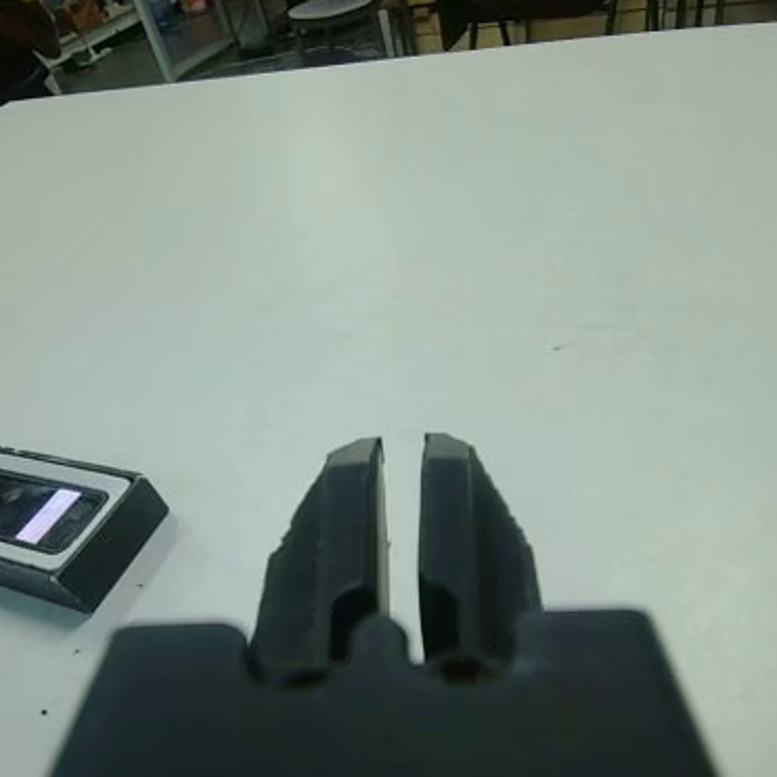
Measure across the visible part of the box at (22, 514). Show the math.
Actual size ≈ 5.2 cm
Edge pixels: (0, 585), (41, 455)
Apparent size = √((41 − 0)² + (585 − 455)²) = 136 px
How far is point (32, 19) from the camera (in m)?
1.89
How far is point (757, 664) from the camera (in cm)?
16.6
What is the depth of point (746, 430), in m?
0.22
